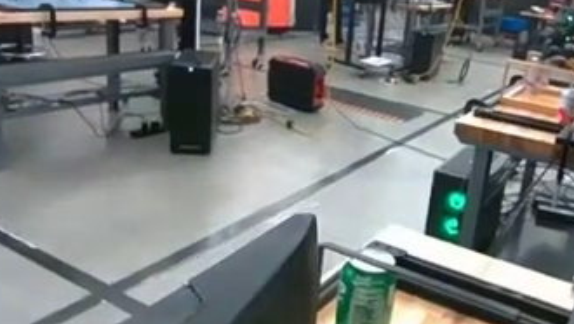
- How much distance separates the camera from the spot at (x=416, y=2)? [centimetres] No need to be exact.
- around 529 cm
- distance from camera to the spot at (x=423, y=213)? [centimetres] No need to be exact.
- around 298 cm
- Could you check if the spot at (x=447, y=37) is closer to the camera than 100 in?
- no
